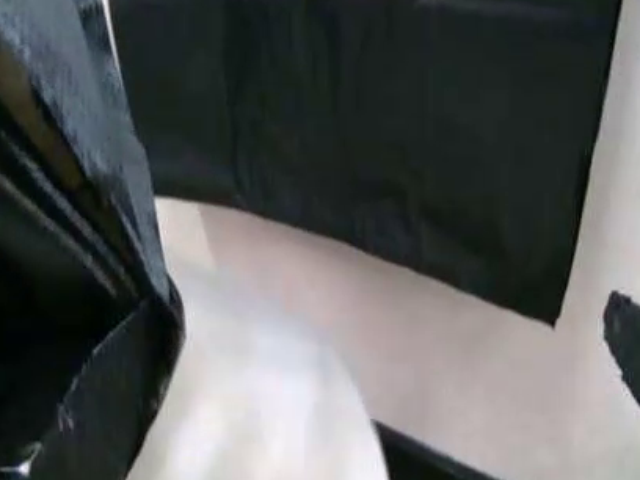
pixel (140, 79) observed depth (meters) = 0.359
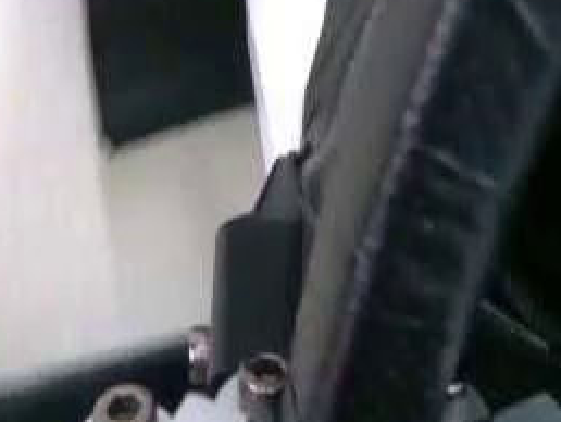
pixel (98, 64) observed depth (meters) = 0.327
